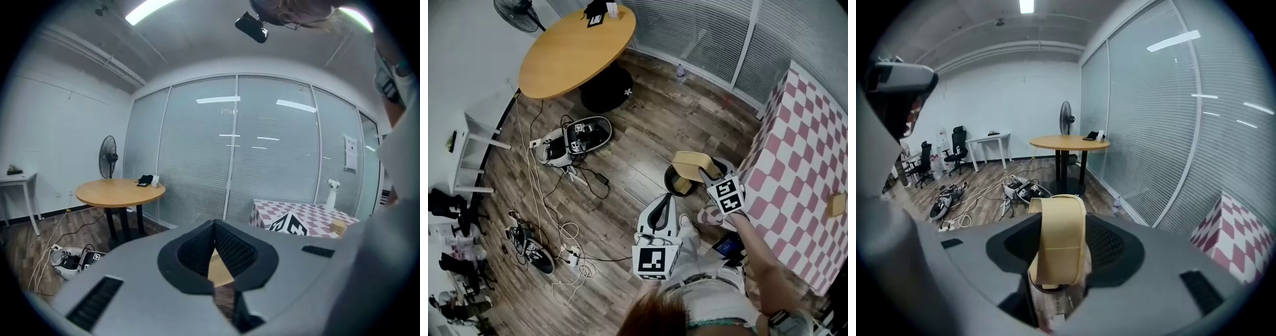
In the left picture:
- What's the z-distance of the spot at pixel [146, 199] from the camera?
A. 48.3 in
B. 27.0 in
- B
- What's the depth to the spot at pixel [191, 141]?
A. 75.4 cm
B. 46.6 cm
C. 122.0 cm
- C
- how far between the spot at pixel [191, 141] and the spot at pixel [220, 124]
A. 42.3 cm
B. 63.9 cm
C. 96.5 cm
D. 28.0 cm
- A
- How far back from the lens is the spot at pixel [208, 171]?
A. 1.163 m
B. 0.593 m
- A
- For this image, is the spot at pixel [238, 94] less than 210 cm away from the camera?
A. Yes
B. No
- A
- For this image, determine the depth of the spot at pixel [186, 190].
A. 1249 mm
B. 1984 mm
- A
